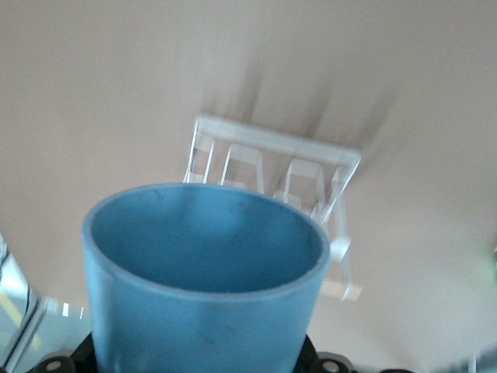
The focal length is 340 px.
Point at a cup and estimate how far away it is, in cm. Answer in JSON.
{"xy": [202, 296], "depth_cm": 8.7}
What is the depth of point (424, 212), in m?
0.518
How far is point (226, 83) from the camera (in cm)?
40.7
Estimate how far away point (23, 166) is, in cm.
56.7
